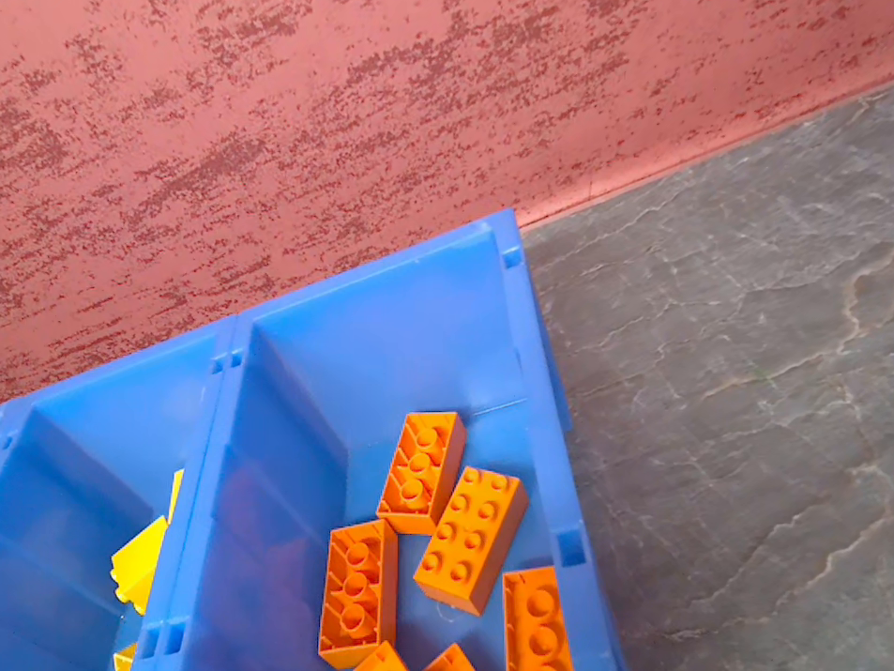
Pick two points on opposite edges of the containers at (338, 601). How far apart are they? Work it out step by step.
Actual span ≈ 16.1 cm
Edges: (138, 648), (588, 543)
Span in the image = √((588 − 138)² + (648 − 543)²) = 462 px
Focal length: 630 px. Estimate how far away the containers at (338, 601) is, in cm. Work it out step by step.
Distance = focal length × actual span ÷ span in the image = 630 × 16.1 ÷ 462 = 22.0 cm
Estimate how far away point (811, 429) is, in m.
0.296
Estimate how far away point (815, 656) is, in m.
0.243
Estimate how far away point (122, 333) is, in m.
0.565
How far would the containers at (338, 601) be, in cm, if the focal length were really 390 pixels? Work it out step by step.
Distance = focal length × actual span ÷ span in the image = 390 × 16.1 ÷ 462 = 13.6 cm
